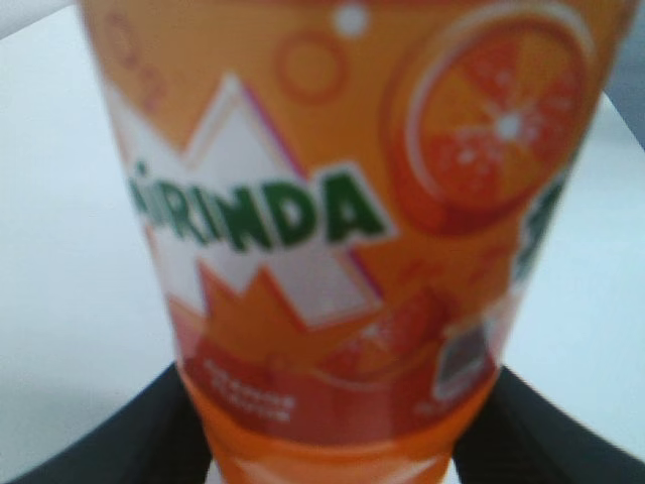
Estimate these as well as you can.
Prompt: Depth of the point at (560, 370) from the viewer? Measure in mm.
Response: approx. 198 mm

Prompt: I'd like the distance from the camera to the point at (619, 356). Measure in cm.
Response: approx. 20.6 cm

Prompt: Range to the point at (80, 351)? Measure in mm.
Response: approx. 198 mm

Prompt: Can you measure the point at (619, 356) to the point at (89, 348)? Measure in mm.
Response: approx. 216 mm

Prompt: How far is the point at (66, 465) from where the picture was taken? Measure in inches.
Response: approx. 2.8 in

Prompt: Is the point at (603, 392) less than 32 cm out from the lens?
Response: yes

